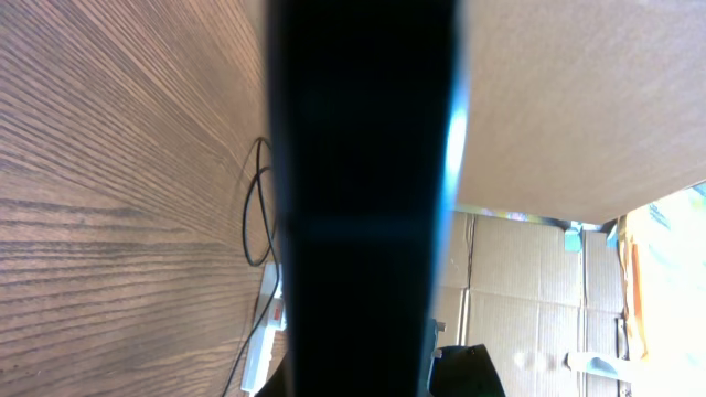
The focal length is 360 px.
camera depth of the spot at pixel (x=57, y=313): 21.1 cm
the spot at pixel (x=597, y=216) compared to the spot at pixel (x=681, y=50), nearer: the spot at pixel (x=681, y=50)
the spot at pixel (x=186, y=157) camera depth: 32.4 cm
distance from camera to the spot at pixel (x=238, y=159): 43.6 cm
